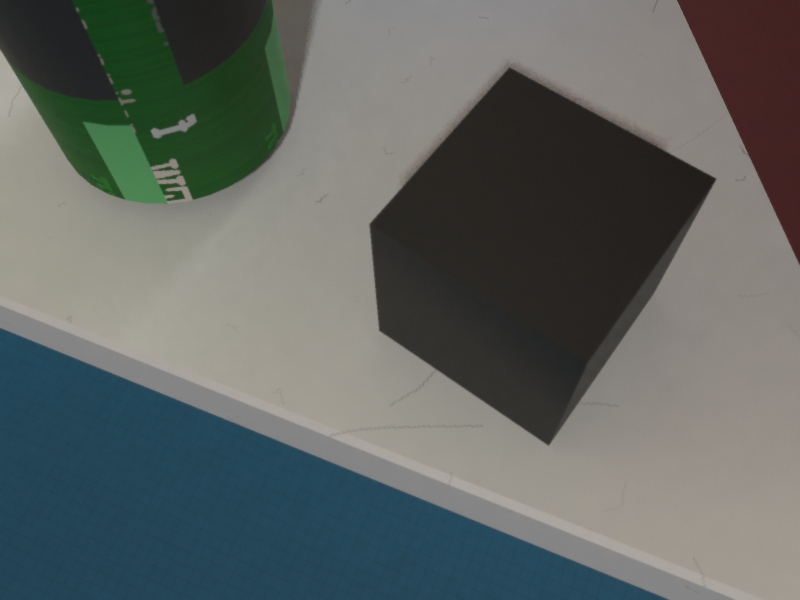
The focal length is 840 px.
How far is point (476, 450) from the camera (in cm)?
21.5
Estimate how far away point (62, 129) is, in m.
0.223
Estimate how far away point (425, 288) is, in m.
0.189
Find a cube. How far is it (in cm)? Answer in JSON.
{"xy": [529, 249], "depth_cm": 17.8}
